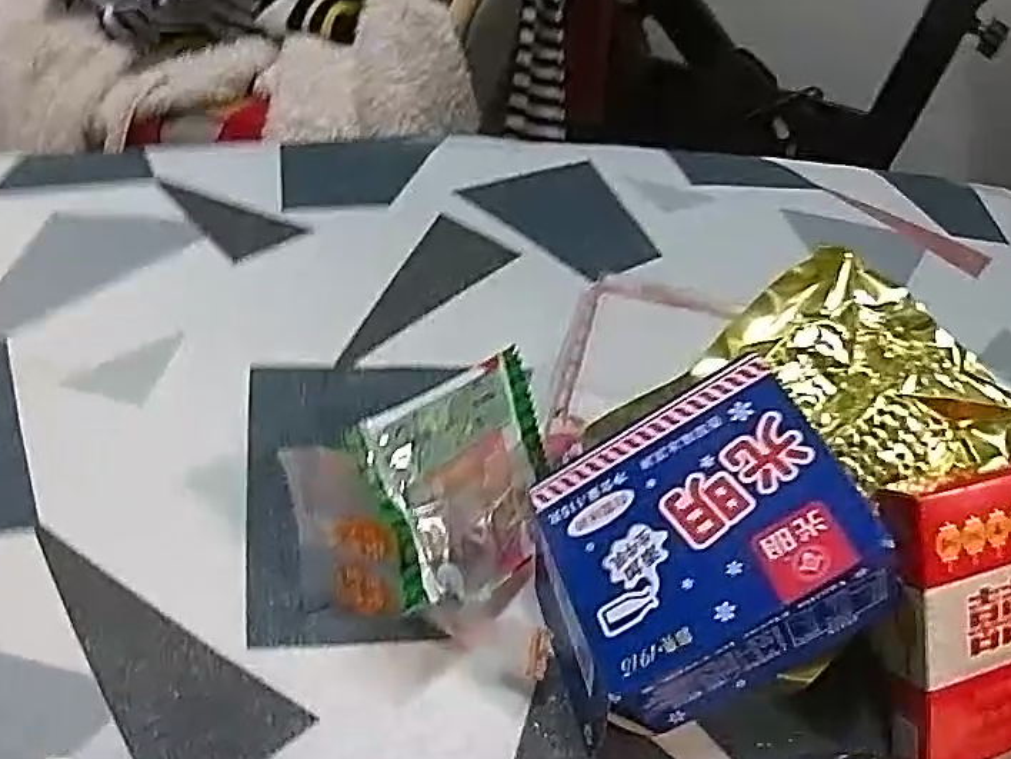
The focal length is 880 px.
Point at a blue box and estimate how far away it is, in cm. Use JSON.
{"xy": [707, 549], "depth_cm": 22.4}
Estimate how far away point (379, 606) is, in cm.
27.3
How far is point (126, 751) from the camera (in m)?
0.236
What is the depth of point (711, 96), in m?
1.008
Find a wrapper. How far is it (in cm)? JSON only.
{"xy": [881, 382], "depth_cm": 26.2}
